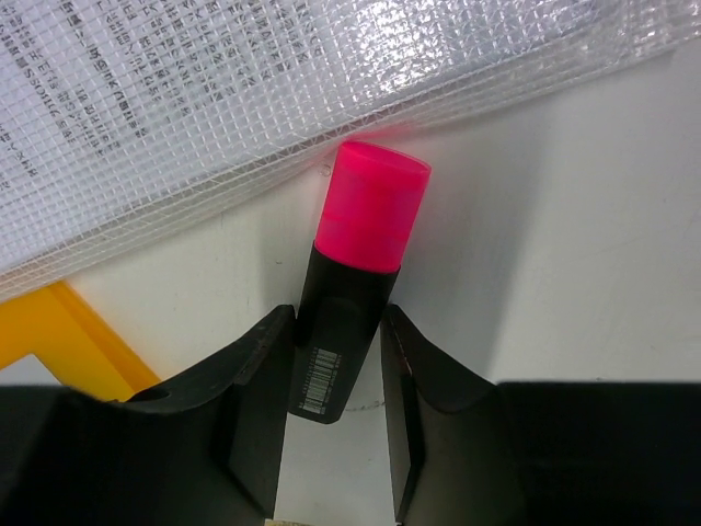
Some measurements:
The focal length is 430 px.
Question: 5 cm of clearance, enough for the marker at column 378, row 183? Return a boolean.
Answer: True

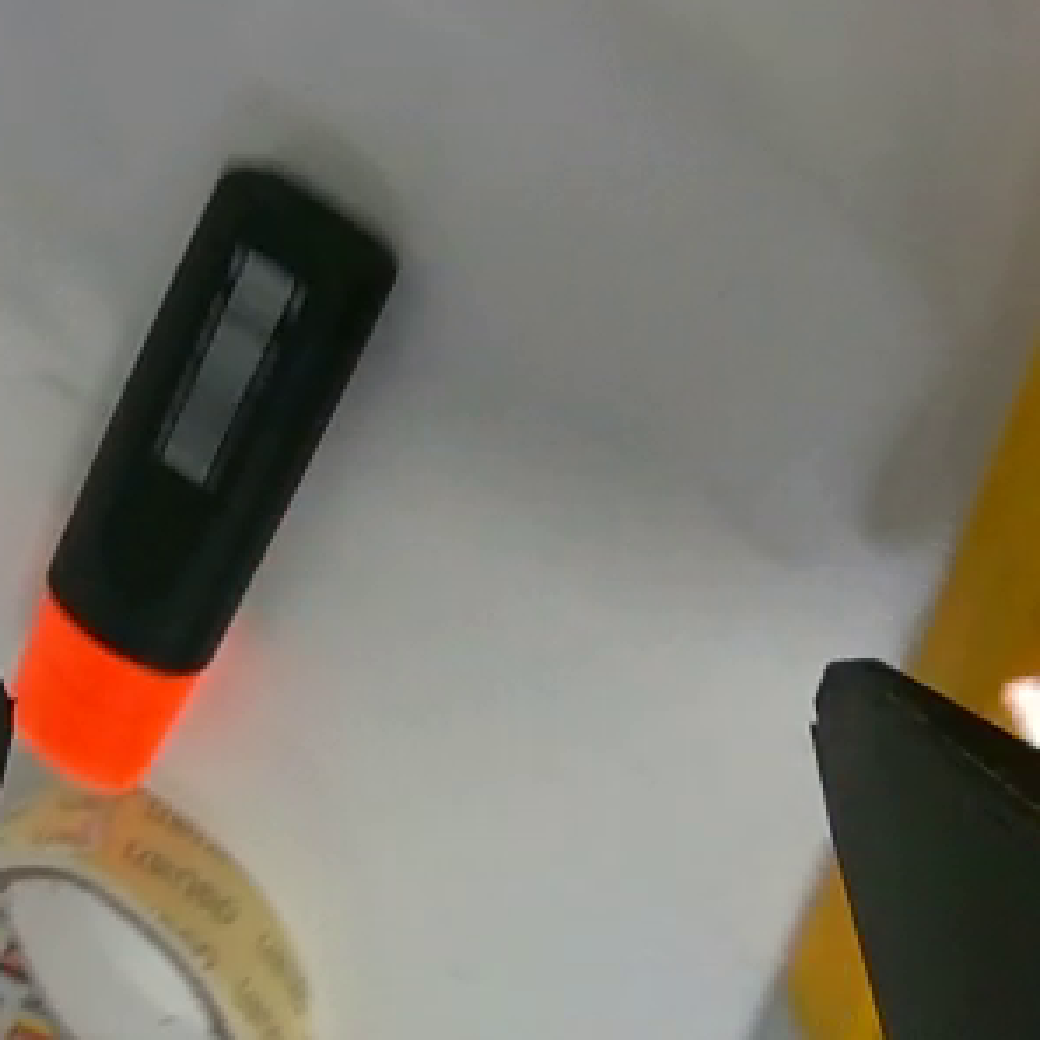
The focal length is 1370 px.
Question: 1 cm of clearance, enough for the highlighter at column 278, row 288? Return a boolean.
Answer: False

